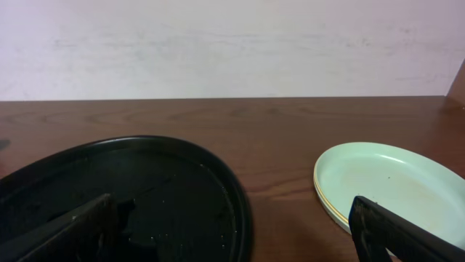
<question>What forward distance along the gripper's axis separates the fingertips from the round black tray at column 171, row 178, in inches? No need to be exact. Return JSON.</question>
<answer>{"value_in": 9}</answer>
<question>Tell me which way, left or right, the TCP should go for the round black tray at column 171, row 178. Return JSON.</question>
<answer>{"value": "left"}</answer>
